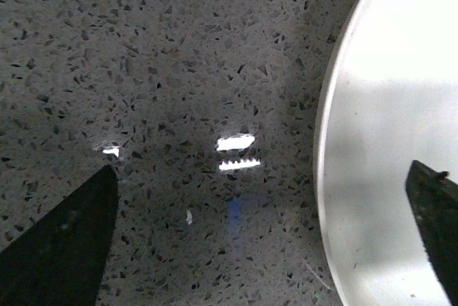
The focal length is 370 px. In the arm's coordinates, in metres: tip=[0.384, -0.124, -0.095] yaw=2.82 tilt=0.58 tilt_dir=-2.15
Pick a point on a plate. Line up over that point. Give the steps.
Plate: at (421, 84)
Spot straight below the gripper: (252, 172)
Gap right in the picture: about 0.053 m
Gap up in the picture: about 0.027 m
Picture right, in the arm's axes = (cos(yaw), sin(yaw)) = (cos(2.82), sin(2.82)) = (-0.949, 0.316)
Picture up, in the arm's axes = (-sin(yaw), cos(yaw)) = (-0.316, -0.949)
Move = gap right * picture right + gap up * picture up = 0.053 * (-0.949, 0.316) + 0.027 * (-0.316, -0.949) = (-0.059, -0.009) m
Goal = tip + move = (0.384, -0.124) + (-0.059, -0.009) = (0.325, -0.133) m
Distance to move = sqrt((-0.059)^2 + (-0.009)^2) = 0.060 m
Already lined up (within 0.02 m)? 0.060 >= 0.02, so no
